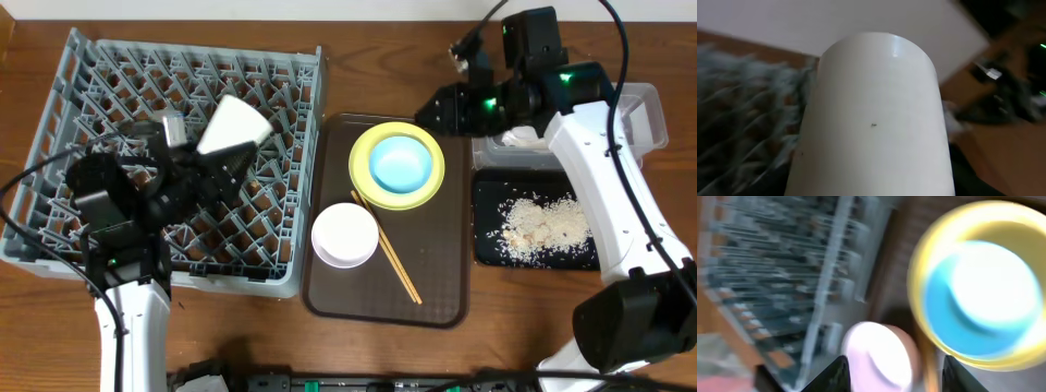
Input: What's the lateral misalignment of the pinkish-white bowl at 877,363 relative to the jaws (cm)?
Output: 2.8 centimeters left.
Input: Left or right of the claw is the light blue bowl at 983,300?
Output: Right.
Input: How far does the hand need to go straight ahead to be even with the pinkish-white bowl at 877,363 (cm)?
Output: 23.3 centimeters.
